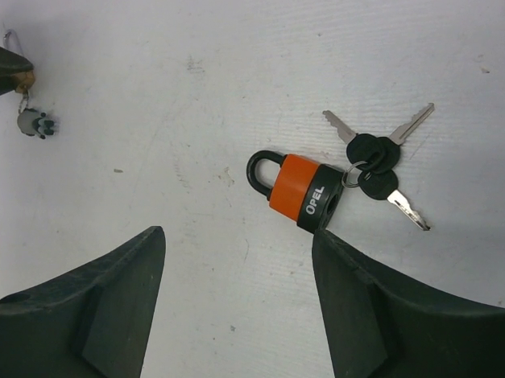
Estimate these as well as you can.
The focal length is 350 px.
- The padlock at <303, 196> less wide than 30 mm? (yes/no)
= No
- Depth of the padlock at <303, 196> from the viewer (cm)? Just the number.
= 23.3
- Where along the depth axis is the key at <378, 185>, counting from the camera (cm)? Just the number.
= 22.5
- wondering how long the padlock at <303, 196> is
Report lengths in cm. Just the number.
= 7.4
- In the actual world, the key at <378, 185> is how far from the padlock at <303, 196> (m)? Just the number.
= 0.049
